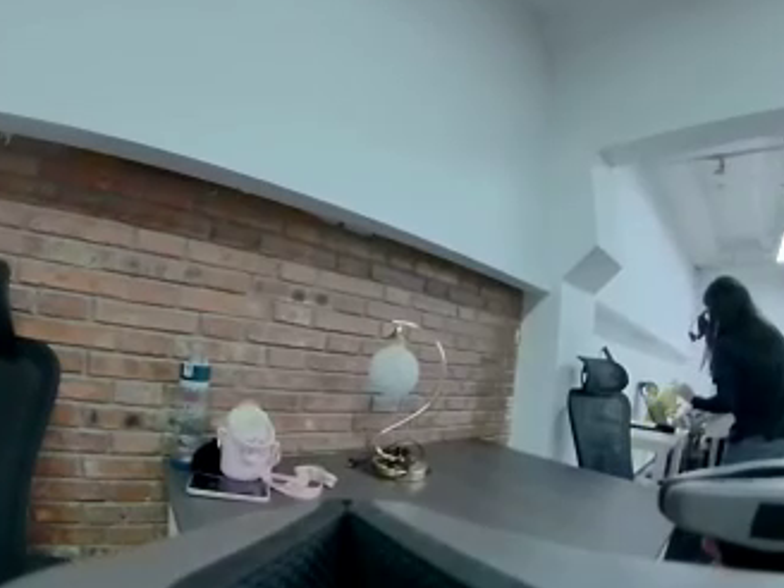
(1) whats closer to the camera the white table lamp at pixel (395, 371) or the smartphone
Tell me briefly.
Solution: Looks like the smartphone.
